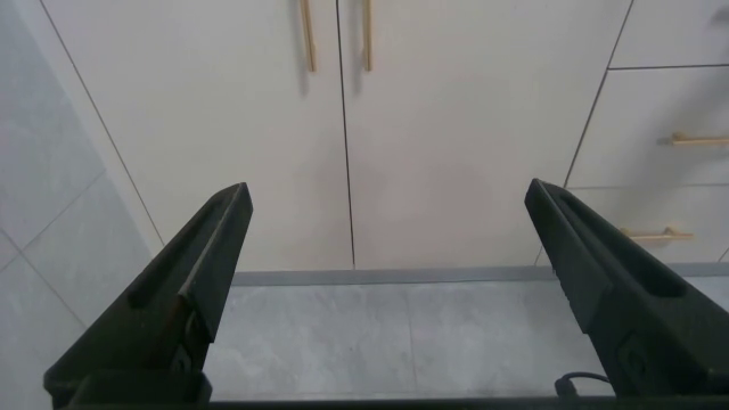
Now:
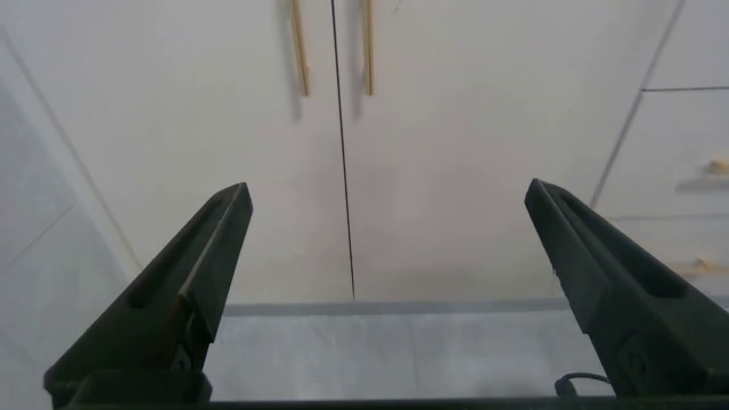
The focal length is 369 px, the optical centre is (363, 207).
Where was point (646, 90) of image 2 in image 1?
[611, 68]
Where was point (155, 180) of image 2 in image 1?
[176, 150]
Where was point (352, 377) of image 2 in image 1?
[352, 338]
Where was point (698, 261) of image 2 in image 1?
[666, 229]
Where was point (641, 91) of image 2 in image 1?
[607, 70]
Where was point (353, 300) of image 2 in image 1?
[353, 267]
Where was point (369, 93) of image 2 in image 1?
[368, 69]
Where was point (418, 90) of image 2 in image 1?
[411, 67]
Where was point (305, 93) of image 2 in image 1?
[312, 70]
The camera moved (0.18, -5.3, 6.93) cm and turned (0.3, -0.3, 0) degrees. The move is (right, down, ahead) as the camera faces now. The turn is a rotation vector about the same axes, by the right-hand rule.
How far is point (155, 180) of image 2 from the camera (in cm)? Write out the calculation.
Same point in image 1: (176, 150)
Lens distortion: small
Corrected for the turn = (176, 150) rotated by (-0.3, 0.3, 0) degrees = (179, 152)
Parallax in y = 152 - 180 = -28 px
Pixels from centre = 152 - 207 = -55 px
Depth = (focal length * move down - pixels from centre * move ahead) / parallax = (369 * (-5.3) - (-55) * 6.93) / (-28) = (-1955.7 - (-381.15)) / (-28) = -1574.55 / (-28) = 56.2 cm
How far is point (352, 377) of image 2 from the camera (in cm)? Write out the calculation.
Same point in image 1: (352, 338)
Lens distortion: small
Corrected for the turn = (352, 338) rotated by (-0.3, 0.3, 0) degrees = (354, 340)
Parallax in y = 340 - 377 = -37 px
Pixels from centre = 340 - 207 = 133 px
Depth = (focal length * move down - pixels from centre * move ahead) / parallax = (369 * (-5.3) - 133 * 6.93) / (-37) = (-1955.7 - 921.69) / (-37) = -2877.39 / (-37) = 77.8 cm
